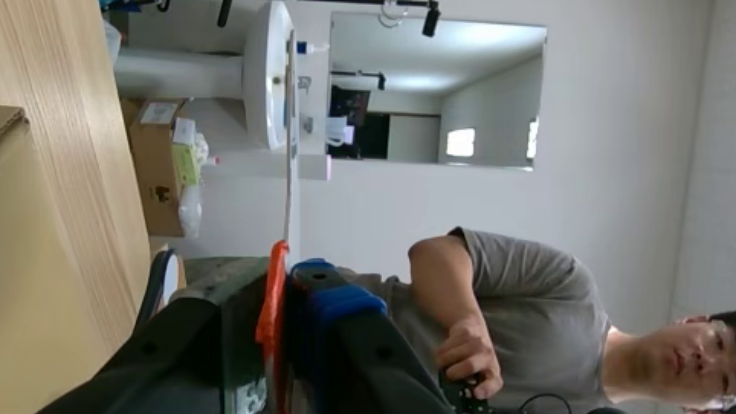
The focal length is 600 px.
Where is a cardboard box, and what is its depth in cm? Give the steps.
Location: (150, 133)
Endpoints: (156, 100), (156, 234)
Size in pixels = 234 - 100 = 134 px
Physical size ≈ 46.9 cm
Distance = focal length · physical size / size in pixels = 600 · 46.9 / 134 = 210.0 cm
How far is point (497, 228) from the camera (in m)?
2.296
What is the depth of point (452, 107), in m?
2.377
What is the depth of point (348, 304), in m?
0.101
